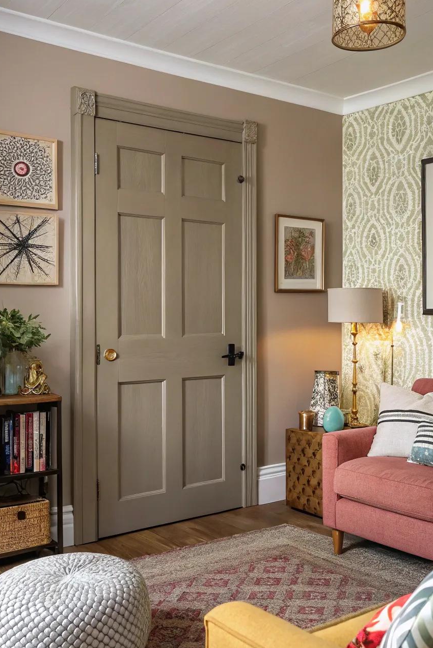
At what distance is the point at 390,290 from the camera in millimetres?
4398

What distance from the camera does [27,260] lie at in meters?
3.38

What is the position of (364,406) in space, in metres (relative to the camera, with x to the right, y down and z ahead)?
(1.03, 0.57, 4.57)

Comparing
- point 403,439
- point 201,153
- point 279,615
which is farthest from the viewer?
point 201,153

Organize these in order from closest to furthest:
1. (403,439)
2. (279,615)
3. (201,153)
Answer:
(279,615) < (403,439) < (201,153)

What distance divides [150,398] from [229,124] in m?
1.74

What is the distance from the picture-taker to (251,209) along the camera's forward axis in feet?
13.8

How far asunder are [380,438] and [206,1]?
229 cm

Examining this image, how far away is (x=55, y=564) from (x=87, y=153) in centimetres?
213

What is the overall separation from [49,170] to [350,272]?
222 cm

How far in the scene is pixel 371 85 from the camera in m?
4.30

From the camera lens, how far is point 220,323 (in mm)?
4088

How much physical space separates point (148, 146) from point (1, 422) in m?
1.72

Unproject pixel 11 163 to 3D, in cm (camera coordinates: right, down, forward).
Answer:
(-102, -80, 335)

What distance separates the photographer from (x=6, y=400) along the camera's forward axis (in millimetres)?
3050

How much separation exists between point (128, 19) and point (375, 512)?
269 cm

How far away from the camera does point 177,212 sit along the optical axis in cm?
388

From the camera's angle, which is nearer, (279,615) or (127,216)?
(279,615)

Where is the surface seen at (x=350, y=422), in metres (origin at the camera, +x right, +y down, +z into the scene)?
(0.86, 0.63, 4.24)

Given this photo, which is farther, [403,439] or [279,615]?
[403,439]

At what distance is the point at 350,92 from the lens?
4483 millimetres

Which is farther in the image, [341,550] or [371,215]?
[371,215]

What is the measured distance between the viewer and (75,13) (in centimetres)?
330
